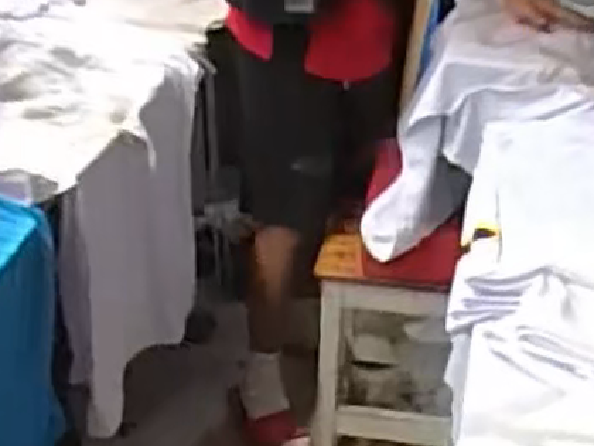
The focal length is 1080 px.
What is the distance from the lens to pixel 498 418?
111.7 cm

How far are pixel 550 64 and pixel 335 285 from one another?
597 mm

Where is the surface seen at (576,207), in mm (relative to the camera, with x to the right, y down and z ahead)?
(390, -22, 1485)

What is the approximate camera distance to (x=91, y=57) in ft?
6.088

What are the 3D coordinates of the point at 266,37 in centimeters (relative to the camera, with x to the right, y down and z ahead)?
(-5.5, -35.2, 211.4)

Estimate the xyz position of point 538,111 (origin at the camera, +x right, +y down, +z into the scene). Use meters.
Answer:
(0.401, -0.186, 1.785)

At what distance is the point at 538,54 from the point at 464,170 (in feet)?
0.816

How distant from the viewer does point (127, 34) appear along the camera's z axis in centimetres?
202.6

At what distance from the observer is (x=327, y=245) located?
210.4 cm

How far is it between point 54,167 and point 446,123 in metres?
0.654

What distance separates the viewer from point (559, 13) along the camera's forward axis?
6.513ft

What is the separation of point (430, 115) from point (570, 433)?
810 millimetres

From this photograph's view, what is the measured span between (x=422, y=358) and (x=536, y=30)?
98.5 cm

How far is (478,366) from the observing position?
3.940ft

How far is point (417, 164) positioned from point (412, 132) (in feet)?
0.195

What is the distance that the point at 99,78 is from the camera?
71.44 inches

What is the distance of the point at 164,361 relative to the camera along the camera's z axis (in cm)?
248.9

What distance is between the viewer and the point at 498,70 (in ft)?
6.119
